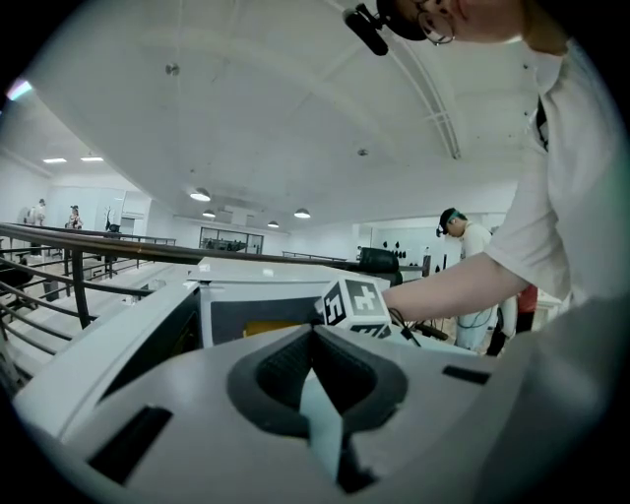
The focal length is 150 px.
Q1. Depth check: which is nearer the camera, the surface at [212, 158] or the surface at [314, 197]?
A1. the surface at [212, 158]

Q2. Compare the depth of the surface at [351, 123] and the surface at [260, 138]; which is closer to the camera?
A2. the surface at [351, 123]

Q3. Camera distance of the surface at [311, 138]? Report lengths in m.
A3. about 2.76 metres

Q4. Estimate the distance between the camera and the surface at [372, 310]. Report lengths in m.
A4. about 0.16 metres

